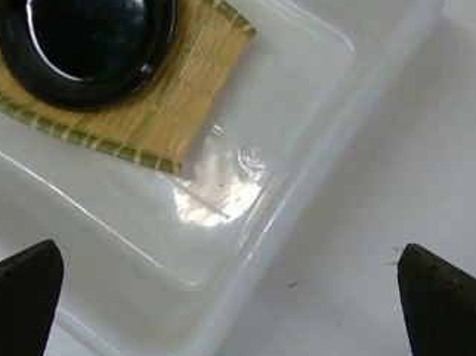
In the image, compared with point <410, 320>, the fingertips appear higher.
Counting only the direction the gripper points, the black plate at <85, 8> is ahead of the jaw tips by 12.0 in.
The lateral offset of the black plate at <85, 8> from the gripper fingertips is 4.9 in to the left.
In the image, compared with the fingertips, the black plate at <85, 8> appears higher.
